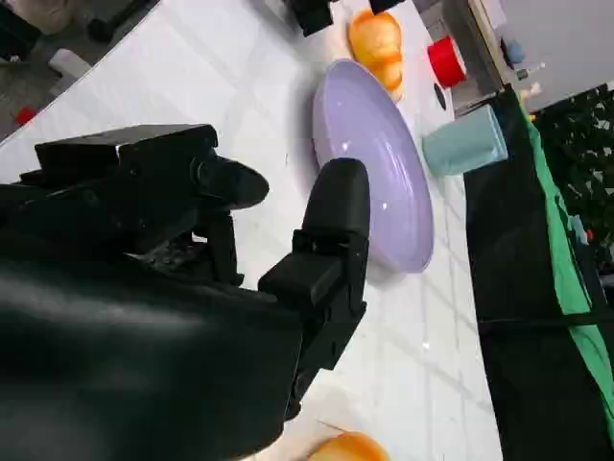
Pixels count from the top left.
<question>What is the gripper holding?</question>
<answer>The gripper's jaws are open and don't appear to be holding anything.</answer>
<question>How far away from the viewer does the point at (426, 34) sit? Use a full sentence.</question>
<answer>The camera's distance to the point at (426, 34) comes out to 77.2 cm.</answer>
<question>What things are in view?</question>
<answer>Purple plate, bread, teal cup, red round object, black gripper, white table</answer>
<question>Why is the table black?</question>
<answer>It isn't; the tabletop is white.</answer>
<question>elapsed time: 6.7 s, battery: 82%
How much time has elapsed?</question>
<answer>6.7 s</answer>
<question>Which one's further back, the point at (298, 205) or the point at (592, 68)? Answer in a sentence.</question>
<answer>Comparing the point at (592, 68) and the point at (298, 205), the more distant object is the point at (592, 68).</answer>
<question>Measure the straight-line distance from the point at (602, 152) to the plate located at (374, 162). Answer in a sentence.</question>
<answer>Measured point to point, the point at (602, 152) and the plate located at (374, 162) are 377.2 cm apart.</answer>
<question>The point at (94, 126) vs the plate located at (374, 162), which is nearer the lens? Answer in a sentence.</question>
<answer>In the comparison between the point at (94, 126) and the plate located at (374, 162), the closer to the camera is the point at (94, 126).</answer>
